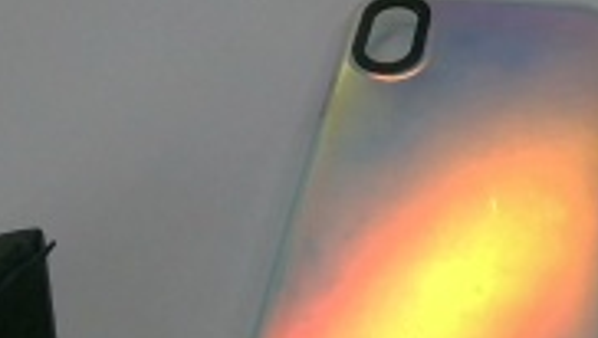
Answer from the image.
Next: depth of the spot at pixel <264, 96> minus depth of the case at <441, 290>.
(A) 5 cm (B) 24 cm (C) 14 cm (D) 8 cm
Answer:
(A)
How much is the distance from the case at <441, 290> to the spot at pixel <248, 280>?
(A) 36 cm (B) 5 cm (C) 18 cm (D) 9 cm
Answer:
(B)
Check whether the distance from the camera to the spot at pixel <73, 8> exceeds 59 cm.
(A) Yes (B) No
Answer:
(B)
Depth to the spot at pixel <517, 169>, please.
(A) 18 cm (B) 38 cm
Answer:
(A)
I want the one farther from the camera, the spot at pixel <494, 77> or the spot at pixel <248, 280>.
(A) the spot at pixel <494, 77> (B) the spot at pixel <248, 280>
Answer:
(A)
Estimate how far from the lens the spot at pixel <379, 136> is.
(A) 10 cm (B) 19 cm (C) 38 cm
Answer:
(B)
What's the z-distance of the spot at pixel <576, 218> from the camera?
(A) 89 cm (B) 51 cm (C) 29 cm (D) 17 cm
Answer:
(D)
